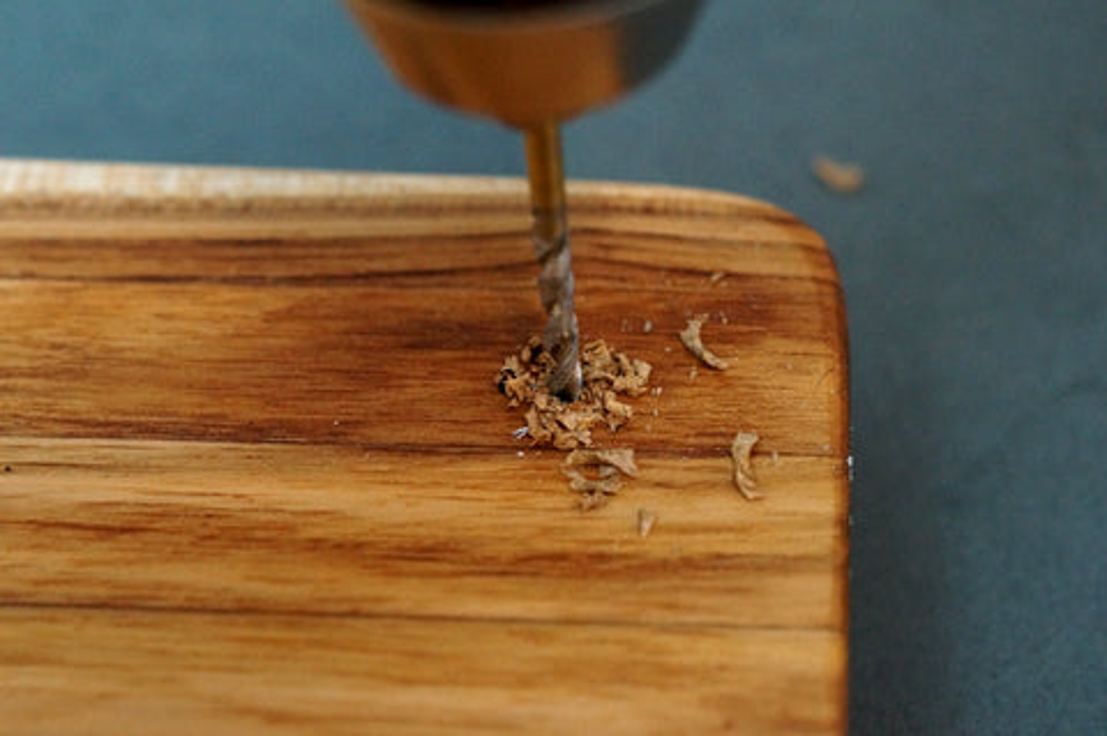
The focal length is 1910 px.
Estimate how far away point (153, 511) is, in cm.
34.8
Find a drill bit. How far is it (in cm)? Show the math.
Pixel: (554, 257)
Opposite edges: (540, 125), (568, 400)
Apparent size = √((568 − 540)² + (400 − 125)²) = 276 px
Actual size ≈ 4.8 cm
Distance = focal length × actual size ÷ apparent size = 1910 × 4.8 ÷ 276 = 33.2 cm
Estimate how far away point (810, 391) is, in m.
0.360
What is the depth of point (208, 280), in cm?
38.6
